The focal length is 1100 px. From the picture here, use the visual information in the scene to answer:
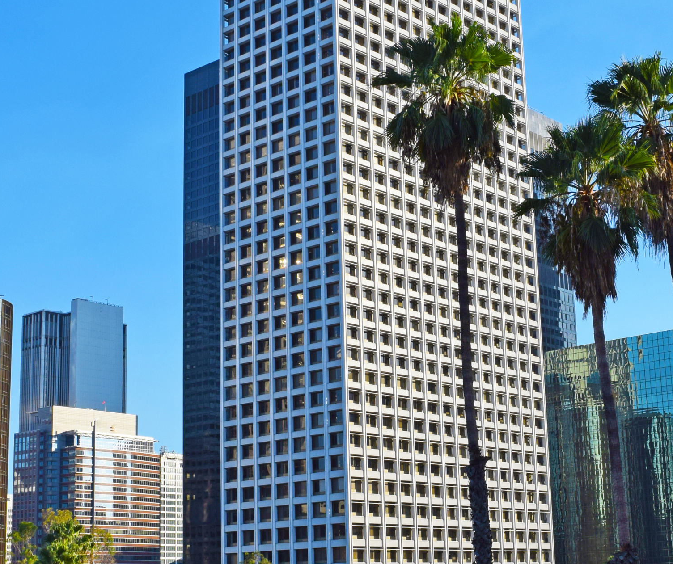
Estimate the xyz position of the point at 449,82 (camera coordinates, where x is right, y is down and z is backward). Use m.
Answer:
(3.44, -6.06, -33.35)

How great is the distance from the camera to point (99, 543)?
233 feet

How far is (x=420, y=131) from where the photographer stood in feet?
110

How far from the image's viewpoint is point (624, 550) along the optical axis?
1159 inches

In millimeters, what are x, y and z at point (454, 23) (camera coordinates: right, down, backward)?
(3747, -8203, -34960)

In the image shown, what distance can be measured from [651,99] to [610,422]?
9532 millimetres

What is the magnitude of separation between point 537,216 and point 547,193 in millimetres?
2036

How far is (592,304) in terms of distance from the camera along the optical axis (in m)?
31.6

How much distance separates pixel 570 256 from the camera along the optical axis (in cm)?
3159

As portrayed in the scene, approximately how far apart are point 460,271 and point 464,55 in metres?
6.95

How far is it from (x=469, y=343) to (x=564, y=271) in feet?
12.9

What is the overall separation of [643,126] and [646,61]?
73.0 inches

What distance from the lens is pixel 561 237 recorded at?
1252 inches

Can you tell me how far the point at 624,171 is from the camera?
31.0 m

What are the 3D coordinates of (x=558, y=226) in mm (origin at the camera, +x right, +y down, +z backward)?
(6534, -1642, -32164)

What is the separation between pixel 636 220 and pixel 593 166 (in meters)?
2.04

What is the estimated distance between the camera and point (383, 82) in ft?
115

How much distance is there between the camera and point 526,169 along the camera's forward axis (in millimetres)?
33860
